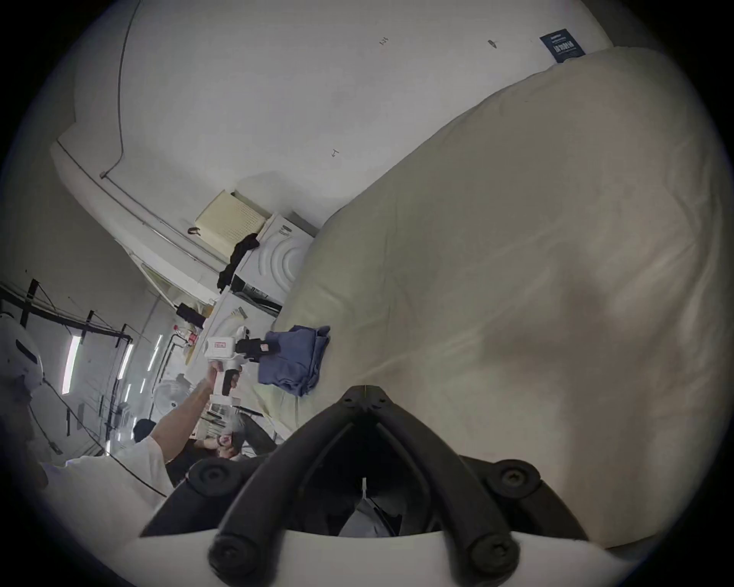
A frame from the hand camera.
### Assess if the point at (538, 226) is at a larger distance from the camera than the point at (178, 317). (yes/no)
no

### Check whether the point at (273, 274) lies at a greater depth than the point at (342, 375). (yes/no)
yes

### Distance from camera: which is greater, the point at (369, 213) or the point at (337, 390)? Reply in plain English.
Between the point at (369, 213) and the point at (337, 390), the object deeper in the scene is the point at (369, 213).

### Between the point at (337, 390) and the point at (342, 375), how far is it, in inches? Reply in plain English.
The Euclidean distance from the point at (342, 375) to the point at (337, 390) measures 1.2 in.

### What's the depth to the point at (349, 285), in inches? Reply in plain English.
The distance between the lens and the point at (349, 285) is 21.5 in.

